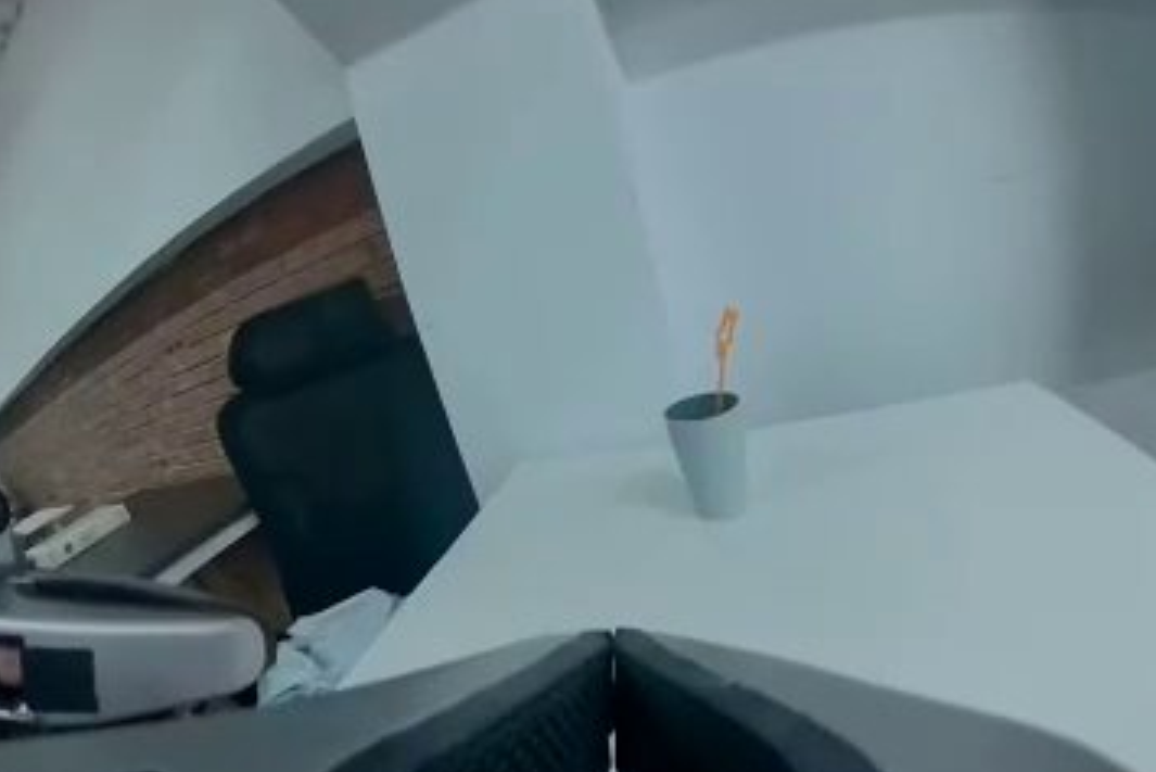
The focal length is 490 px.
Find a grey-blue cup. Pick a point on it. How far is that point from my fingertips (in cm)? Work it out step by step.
Where the fingertips would meet: at (587, 629), depth ~ 10.7 cm
Grey-blue cup: at (704, 434), depth ~ 45.7 cm
Forward = object depth - fingertip depth = 45.7 - 10.7 = 35.0 cm
Right of the fingertips ~ 8.9 cm
Down from the fingertips ~ -1.9 cm
Straight-line distance = sqrt(forward**2 + right**2 + down**2) = sqrt(35.0**2 + 8.9**2 + (-1.9)**2) = 36.2 cm
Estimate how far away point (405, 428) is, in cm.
89.9
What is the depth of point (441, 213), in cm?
69.2
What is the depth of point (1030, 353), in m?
0.716
